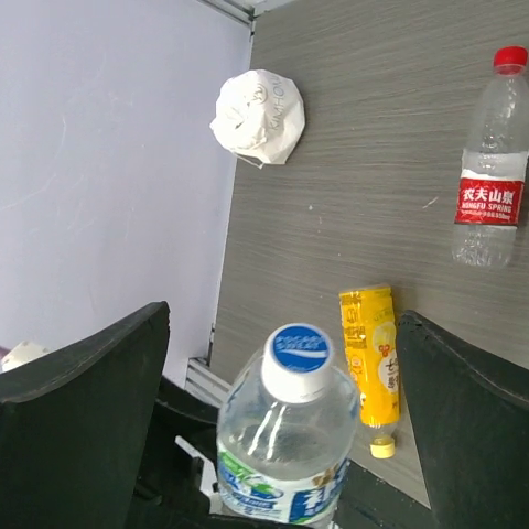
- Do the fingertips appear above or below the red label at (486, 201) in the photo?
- In the photo, the fingertips are below the red label at (486, 201).
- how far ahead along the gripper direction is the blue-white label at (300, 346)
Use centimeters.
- It's 0.9 centimeters.
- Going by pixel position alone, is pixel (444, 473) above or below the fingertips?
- In the photo, pixel (444, 473) is below the fingertips.
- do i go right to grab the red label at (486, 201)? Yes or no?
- yes
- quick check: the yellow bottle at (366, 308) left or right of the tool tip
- Right, as far as I can tell.
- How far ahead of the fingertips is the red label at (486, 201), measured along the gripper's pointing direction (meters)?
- Around 0.246 meters forward.
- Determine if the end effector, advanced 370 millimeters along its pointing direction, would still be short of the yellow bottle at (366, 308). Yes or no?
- no
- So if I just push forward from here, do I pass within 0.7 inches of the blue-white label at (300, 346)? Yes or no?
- no
